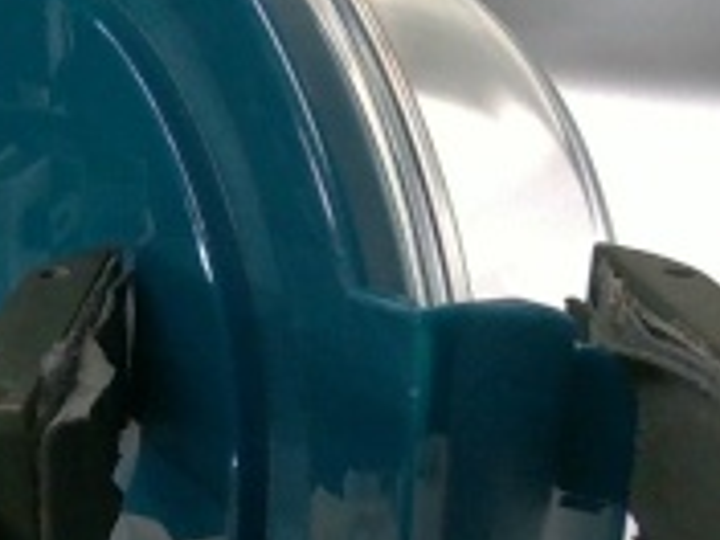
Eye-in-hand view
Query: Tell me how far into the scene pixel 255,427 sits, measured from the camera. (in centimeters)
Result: 8.3cm
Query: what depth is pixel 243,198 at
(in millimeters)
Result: 82mm
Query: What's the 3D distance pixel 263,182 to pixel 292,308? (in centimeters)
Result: 1.2cm
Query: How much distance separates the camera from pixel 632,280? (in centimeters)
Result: 9.0cm
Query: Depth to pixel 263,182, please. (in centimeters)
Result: 7.9cm
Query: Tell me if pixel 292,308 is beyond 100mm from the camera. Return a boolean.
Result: false
